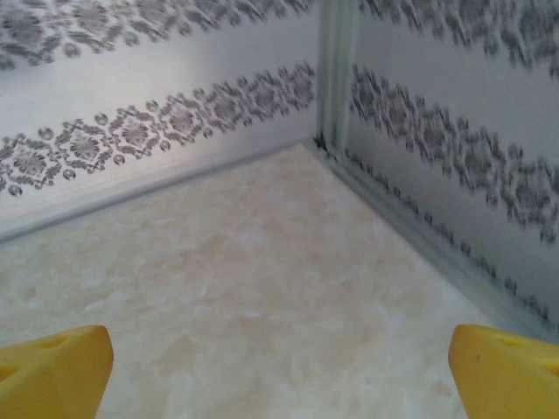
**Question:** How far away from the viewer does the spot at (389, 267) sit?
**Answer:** 34.8 cm.

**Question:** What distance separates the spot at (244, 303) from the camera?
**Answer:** 32.5 cm.

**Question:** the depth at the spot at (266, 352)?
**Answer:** 28.9 cm.

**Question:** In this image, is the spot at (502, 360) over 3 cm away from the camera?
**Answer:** Yes.

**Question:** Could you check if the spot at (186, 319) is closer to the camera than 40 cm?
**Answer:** Yes.

